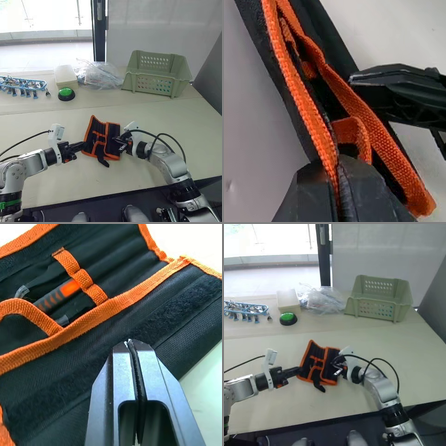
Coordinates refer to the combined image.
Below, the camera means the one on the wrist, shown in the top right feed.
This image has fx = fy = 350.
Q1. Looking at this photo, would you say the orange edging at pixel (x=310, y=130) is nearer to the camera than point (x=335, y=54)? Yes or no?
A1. yes

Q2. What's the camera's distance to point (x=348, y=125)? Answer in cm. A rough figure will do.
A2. 14 cm

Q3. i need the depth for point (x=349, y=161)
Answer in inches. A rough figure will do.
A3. 3 in

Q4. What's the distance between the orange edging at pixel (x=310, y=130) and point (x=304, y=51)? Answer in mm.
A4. 95 mm

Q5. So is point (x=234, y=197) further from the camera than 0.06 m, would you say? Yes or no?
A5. yes

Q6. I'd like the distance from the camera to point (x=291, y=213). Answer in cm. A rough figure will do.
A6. 7 cm

